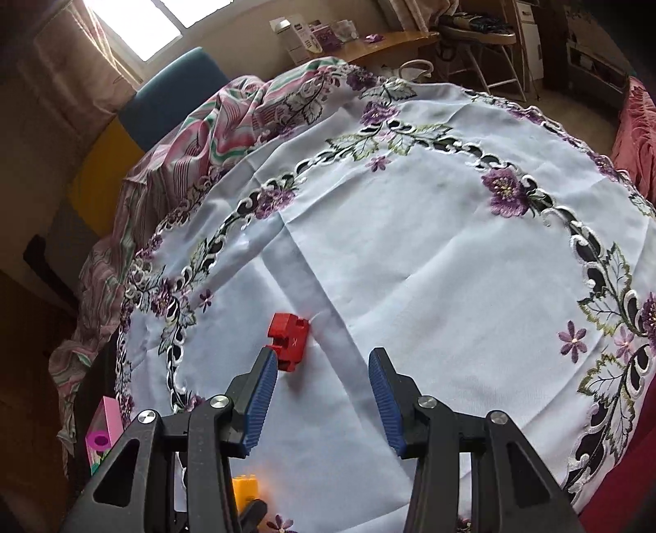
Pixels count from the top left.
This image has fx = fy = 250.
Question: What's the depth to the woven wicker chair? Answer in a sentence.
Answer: I can't answer that: there isn't a woven wicker chair in the photo.

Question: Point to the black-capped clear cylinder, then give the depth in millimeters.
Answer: I can't tell, because I don't see any black-capped clear cylinder.

